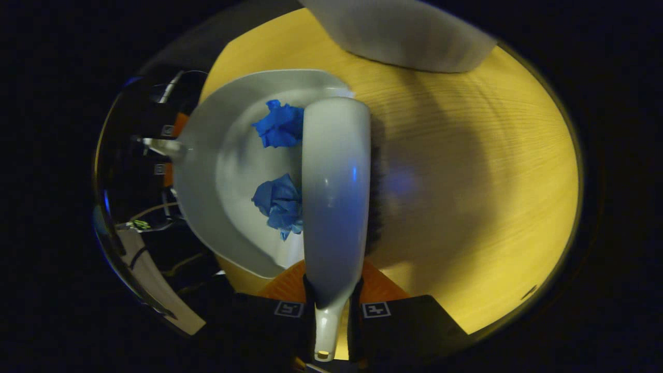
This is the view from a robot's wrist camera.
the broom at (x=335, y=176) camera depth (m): 0.079
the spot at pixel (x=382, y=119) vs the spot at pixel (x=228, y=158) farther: spot at pixel (x=228, y=158)
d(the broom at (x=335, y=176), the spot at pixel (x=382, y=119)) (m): 0.070
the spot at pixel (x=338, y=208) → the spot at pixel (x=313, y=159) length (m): 0.031
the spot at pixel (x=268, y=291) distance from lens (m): 0.079
